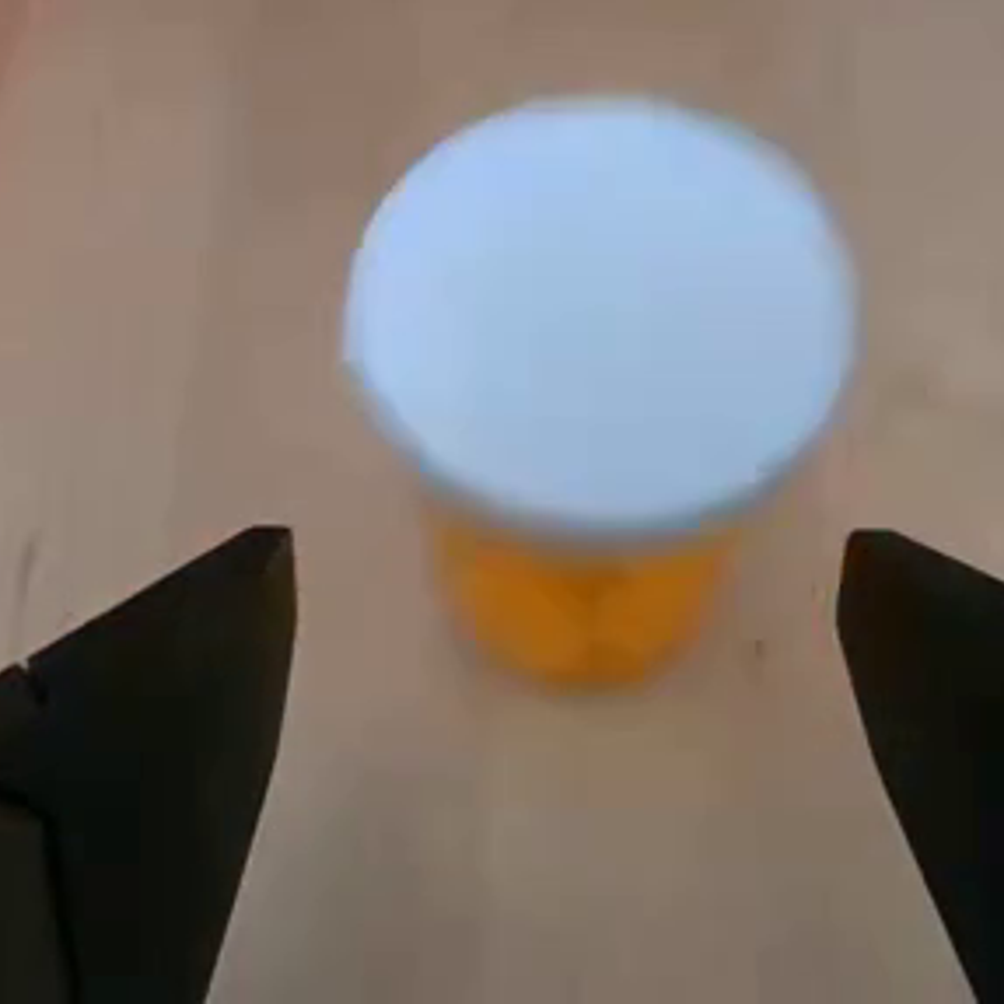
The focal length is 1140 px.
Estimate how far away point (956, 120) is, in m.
0.190
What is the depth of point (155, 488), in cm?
16.7
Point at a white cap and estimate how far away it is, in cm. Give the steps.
Pixel: (603, 274)
Edges: (348, 318), (855, 318)
Span in pixels = 855 − 348 = 507 px
True span ≈ 4.6 cm
Distance = focal length × true span ÷ span in pixels = 1140 × 4.6 ÷ 507 = 10.3 cm
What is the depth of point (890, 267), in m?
0.177
